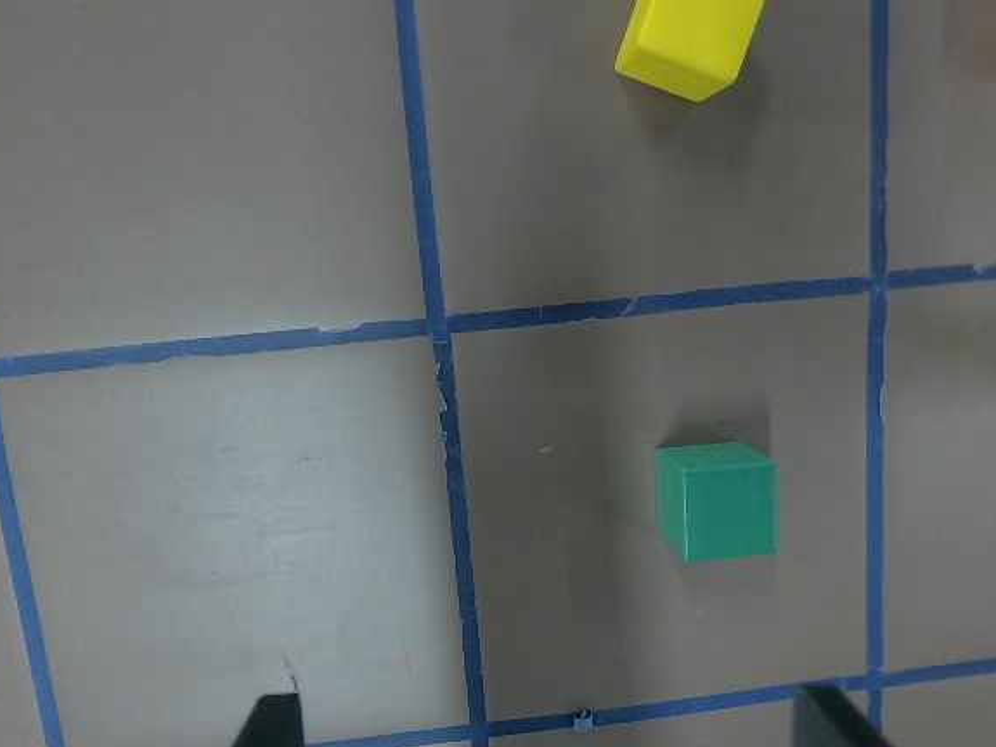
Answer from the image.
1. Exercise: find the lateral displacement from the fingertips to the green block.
10.3 cm right
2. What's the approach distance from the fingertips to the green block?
24.3 cm
